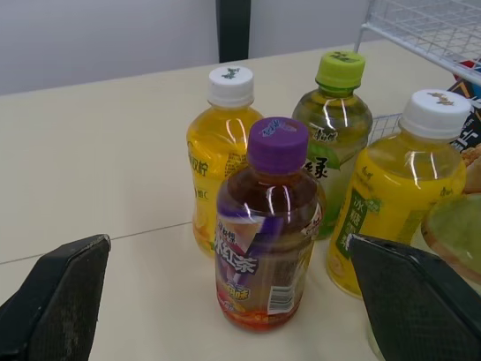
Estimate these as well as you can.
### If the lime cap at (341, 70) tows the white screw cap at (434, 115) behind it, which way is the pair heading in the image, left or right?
left

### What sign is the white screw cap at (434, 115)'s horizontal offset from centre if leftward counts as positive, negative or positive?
negative

